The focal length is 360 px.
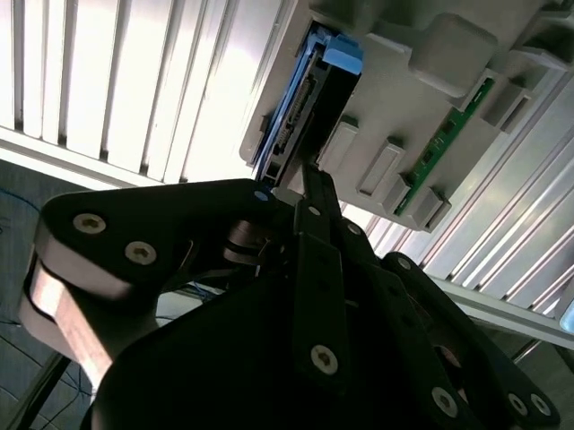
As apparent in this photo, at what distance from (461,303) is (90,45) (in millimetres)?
474

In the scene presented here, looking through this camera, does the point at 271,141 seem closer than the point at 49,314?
No

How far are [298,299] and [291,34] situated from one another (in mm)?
260

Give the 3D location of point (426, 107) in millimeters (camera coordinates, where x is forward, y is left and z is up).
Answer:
(303, -120, 91)

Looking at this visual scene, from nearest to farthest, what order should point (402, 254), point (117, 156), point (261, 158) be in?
point (402, 254) < point (261, 158) < point (117, 156)

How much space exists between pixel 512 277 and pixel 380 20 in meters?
0.321

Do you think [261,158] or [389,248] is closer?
[261,158]

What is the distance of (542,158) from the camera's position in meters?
0.330

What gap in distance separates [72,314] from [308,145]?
0.410 ft

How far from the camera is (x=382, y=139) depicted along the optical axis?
31.8 centimetres

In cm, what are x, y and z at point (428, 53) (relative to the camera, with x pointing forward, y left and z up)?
(15.8, -6.4, 7.2)

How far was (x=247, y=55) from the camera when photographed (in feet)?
0.965

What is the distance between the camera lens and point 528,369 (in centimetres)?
172.4

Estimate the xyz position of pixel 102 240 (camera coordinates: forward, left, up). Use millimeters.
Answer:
(74, 38, -6)

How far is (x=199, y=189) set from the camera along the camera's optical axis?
4.09 inches

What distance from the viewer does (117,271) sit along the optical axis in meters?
0.069

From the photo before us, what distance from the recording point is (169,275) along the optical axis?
0.075 meters

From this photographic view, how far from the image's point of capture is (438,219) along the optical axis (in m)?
0.334

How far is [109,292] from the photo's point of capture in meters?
0.069

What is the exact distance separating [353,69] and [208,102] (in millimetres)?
202

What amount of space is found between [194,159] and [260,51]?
0.391 ft

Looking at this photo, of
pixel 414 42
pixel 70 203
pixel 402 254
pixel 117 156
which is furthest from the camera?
pixel 117 156

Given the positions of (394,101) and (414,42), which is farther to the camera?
(394,101)
